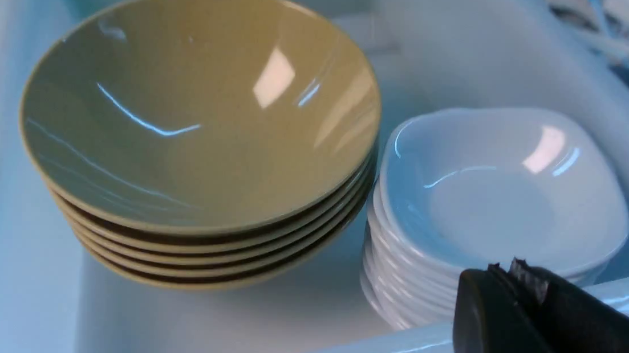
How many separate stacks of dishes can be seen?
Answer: Two stacks
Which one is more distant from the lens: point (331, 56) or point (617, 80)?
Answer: Point (331, 56) is the more distant one.
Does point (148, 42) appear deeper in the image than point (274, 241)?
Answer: Yes.
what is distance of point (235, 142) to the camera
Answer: That's 38.5 centimetres.
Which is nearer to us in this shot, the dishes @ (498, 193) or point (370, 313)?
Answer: I'd say the dishes @ (498, 193).
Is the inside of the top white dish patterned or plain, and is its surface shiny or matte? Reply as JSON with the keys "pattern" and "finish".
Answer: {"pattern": "plain", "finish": "shiny"}
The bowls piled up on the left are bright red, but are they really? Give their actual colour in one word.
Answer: Brown
